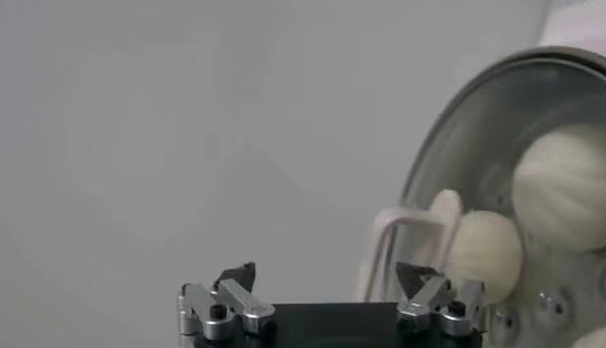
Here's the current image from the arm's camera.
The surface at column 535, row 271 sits 26.1 cm from the camera.
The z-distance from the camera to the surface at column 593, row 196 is 20.2 cm.
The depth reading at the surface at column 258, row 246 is 58.1 cm.
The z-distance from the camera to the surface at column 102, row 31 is 52.3 cm.
